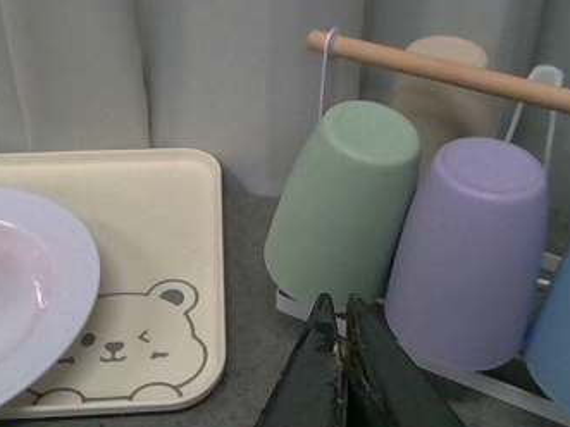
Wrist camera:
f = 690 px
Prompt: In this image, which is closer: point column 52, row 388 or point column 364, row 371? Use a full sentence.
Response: Of point column 52, row 388 and point column 364, row 371, the one in front from the camera's view is point column 364, row 371.

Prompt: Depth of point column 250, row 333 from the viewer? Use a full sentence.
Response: Along the camera's viewing axis, point column 250, row 333 is 0.463 m out.

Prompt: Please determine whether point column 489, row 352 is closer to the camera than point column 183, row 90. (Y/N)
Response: Y

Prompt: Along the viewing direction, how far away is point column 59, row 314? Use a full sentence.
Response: In camera coordinates, point column 59, row 314 has a depth of 0.433 m.

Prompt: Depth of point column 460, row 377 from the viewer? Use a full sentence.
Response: Measured from the camera, point column 460, row 377 is 0.427 m away.

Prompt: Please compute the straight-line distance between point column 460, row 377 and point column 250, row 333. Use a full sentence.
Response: The real-world distance between point column 460, row 377 and point column 250, row 333 is approximately 0.136 m.

